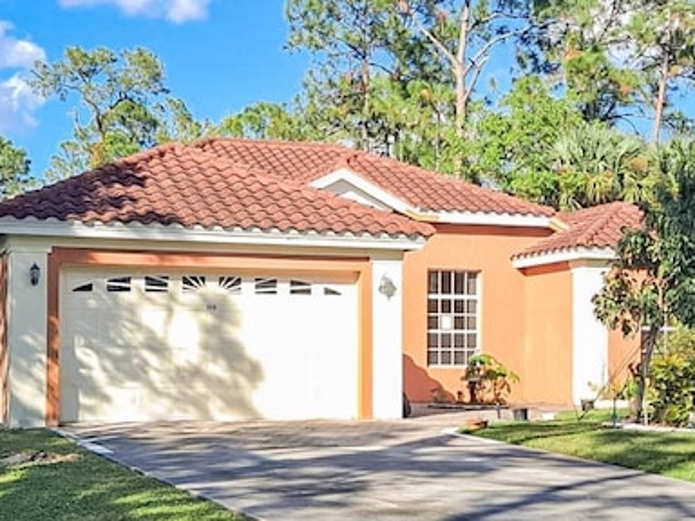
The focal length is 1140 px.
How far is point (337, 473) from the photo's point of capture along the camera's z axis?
33.8 ft

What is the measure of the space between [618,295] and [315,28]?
27.0 meters

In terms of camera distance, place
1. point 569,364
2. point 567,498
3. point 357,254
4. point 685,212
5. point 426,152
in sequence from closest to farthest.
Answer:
1. point 567,498
2. point 685,212
3. point 357,254
4. point 569,364
5. point 426,152

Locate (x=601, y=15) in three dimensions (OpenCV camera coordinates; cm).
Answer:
(815, -786, 3678)

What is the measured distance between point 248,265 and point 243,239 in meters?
0.48

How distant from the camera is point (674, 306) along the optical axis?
552 inches

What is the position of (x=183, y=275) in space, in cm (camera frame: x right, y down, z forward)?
(-228, 21, 1589)

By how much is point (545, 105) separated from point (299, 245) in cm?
1674

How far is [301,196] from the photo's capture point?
678 inches

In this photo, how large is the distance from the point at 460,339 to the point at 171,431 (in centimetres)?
817

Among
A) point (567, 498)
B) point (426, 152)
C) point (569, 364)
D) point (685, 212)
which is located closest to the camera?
point (567, 498)

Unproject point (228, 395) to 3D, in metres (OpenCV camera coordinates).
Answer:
(-1.66, 1.89, 16.05)

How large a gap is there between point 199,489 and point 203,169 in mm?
9413

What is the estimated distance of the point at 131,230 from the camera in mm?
15157

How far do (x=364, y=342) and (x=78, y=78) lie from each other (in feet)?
114

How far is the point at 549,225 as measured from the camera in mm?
21716

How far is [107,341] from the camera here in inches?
609

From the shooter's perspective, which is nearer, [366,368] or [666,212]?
[666,212]

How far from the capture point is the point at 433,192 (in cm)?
2188

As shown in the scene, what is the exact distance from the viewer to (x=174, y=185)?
16879mm

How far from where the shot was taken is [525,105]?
104 ft

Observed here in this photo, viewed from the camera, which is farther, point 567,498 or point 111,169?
point 111,169
